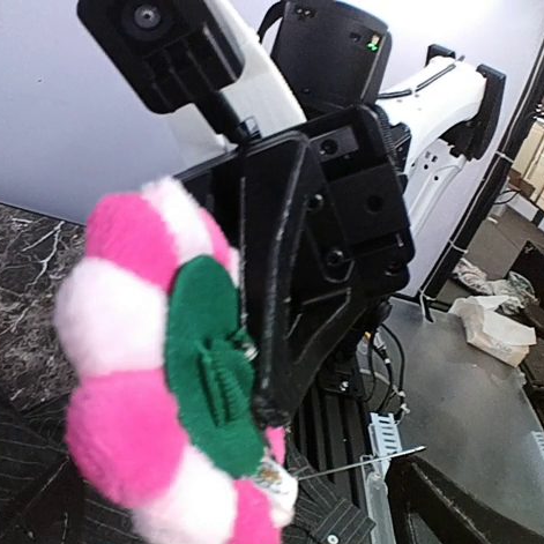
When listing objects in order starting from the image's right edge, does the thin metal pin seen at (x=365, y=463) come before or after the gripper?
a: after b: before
b
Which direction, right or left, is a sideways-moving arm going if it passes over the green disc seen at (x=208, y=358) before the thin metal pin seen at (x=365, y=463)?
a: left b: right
b
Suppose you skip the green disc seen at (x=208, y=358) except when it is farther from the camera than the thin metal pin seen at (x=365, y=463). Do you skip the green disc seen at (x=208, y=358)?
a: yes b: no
a
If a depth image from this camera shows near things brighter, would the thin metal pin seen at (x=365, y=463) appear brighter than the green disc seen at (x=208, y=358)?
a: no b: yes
a
